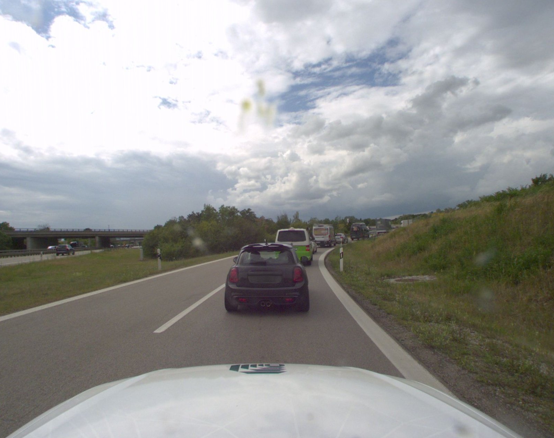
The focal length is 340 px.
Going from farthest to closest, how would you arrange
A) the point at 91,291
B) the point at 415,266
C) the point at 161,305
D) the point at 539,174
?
the point at 539,174
the point at 415,266
the point at 91,291
the point at 161,305

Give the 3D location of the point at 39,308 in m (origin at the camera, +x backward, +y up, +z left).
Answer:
(-7.16, -2.01, 5.44)

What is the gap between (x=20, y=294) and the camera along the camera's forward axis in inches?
379

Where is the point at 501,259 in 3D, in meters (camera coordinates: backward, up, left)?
(-10.04, -1.16, -6.32)

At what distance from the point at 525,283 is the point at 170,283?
10.1 metres

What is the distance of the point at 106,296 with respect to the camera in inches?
342

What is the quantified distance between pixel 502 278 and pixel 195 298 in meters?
8.06

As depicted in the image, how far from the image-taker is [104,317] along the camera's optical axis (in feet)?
20.9

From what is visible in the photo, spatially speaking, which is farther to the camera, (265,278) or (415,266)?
(415,266)

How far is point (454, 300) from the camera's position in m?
8.33

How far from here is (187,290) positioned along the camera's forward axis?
979 cm

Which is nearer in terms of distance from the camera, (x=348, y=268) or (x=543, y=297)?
(x=543, y=297)

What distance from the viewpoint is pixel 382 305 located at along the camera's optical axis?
24.8 feet

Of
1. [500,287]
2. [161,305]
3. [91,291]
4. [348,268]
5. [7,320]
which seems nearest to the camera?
[7,320]

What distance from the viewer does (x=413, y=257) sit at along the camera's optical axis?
17.0 meters

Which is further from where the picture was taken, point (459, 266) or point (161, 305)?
point (459, 266)

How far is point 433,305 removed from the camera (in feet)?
22.9

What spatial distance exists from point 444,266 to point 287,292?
27.0ft

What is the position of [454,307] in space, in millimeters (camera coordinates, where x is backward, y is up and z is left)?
(-7804, -1972, -3943)

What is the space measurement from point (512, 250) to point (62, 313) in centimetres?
1225

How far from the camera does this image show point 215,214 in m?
55.3

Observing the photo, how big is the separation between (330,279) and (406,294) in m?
4.00

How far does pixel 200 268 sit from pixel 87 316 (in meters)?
10.3
